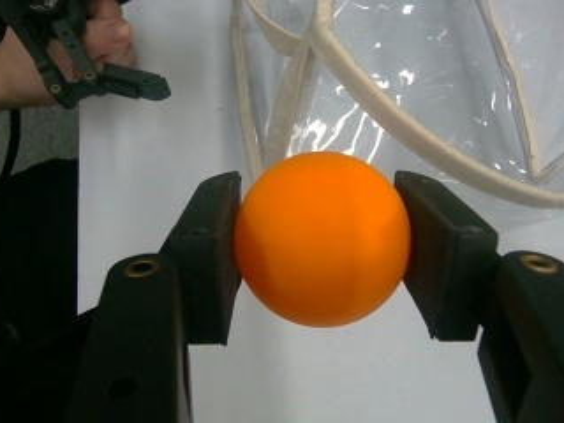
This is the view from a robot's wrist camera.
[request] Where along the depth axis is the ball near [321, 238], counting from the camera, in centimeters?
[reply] 8.6 centimeters
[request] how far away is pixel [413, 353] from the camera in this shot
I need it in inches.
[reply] 11.4 inches
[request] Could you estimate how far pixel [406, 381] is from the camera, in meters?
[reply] 0.285 meters
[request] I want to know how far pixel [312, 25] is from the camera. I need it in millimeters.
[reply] 119 millimeters
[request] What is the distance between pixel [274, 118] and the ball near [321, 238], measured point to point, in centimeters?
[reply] 9.6 centimeters
